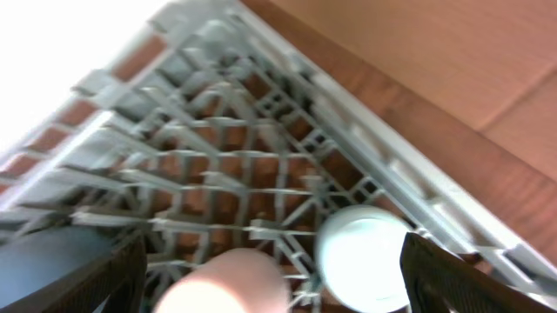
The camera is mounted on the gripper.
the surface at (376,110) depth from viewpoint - 11 in
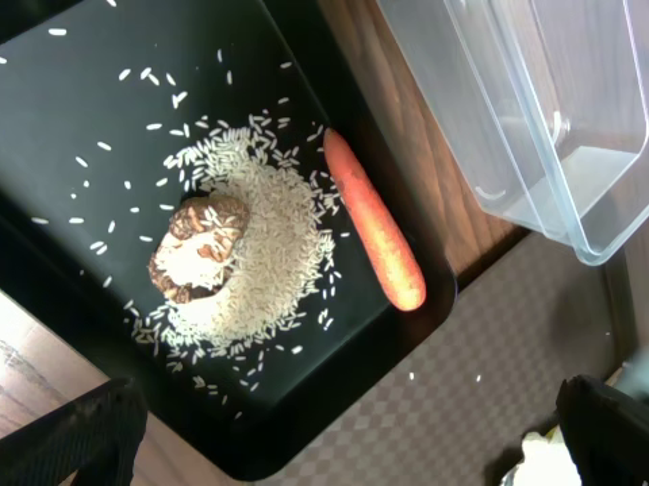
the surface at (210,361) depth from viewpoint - 11 in
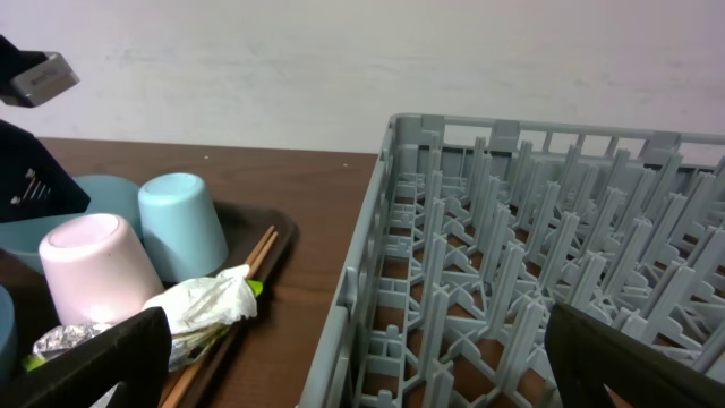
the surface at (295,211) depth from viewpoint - 18 in
